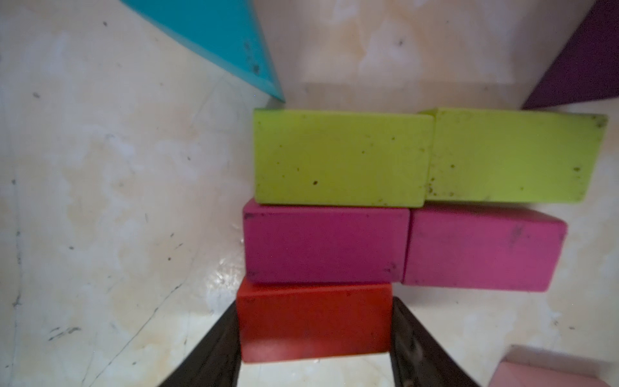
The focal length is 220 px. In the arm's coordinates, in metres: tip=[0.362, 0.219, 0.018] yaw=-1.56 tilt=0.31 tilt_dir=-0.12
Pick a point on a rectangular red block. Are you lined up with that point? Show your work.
Rectangular red block: pixel (295, 321)
Going straight down, the gripper lands at: (312, 314)
Error right in the image ≈ -0.007 m
Error up in the image ≈ 0.005 m (measured in the arm's xy plane; from this camera angle, the point appears below the landing spot)
Image right, in the arm's axes = (cos(yaw), sin(yaw)) = (cos(-1.56), sin(-1.56)) = (0.011, -1.000)
Image up, in the arm's axes = (-sin(yaw), cos(yaw)) = (1.000, 0.011)
Move = error right × image right + error up × image up = -0.007 × (0.011, -1.000) + 0.005 × (1.000, 0.011) = (0.005, 0.007) m
Goal = tip + move = (0.362, 0.219) + (0.005, 0.007) = (0.367, 0.226) m
Distance to move = √(0.005² + 0.007²) = 0.009 m
Lined up (within 0.02 m)? 0.009 < 0.02, so yes
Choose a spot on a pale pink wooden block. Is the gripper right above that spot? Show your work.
Pale pink wooden block: pixel (521, 372)
Going straight down, the gripper lands at: (312, 314)
Error right in the image ≈ 0.104 m
Error up in the image ≈ -0.034 m
Image right, in the arm's axes = (cos(yaw), sin(yaw)) = (cos(-1.56), sin(-1.56)) = (0.011, -1.000)
Image up, in the arm's axes = (-sin(yaw), cos(yaw)) = (1.000, 0.011)
Move = error right × image right + error up × image up = 0.104 × (0.011, -1.000) + (-0.034) × (1.000, 0.011) = (-0.033, -0.104) m
Goal = tip + move = (0.362, 0.219) + (-0.033, -0.104) = (0.329, 0.115) m
Distance to move = √((-0.033)² + (-0.104)²) = 0.109 m
Lined up (within 0.02 m)? 0.109 ≥ 0.02, so no
